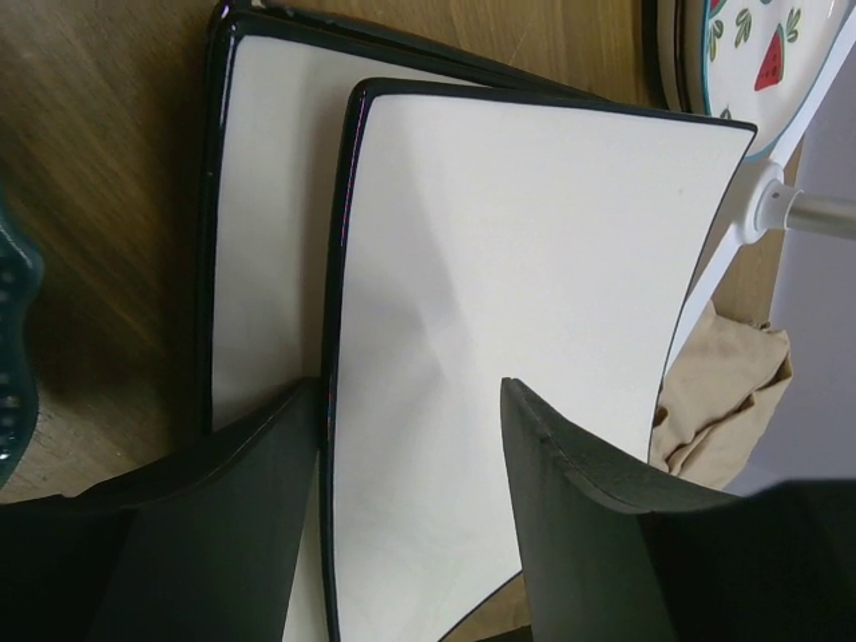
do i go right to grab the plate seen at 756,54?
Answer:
yes
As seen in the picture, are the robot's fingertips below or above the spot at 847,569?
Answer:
above
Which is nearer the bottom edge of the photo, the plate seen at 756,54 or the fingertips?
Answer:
the fingertips
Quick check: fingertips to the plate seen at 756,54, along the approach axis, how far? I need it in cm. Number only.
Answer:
22.2
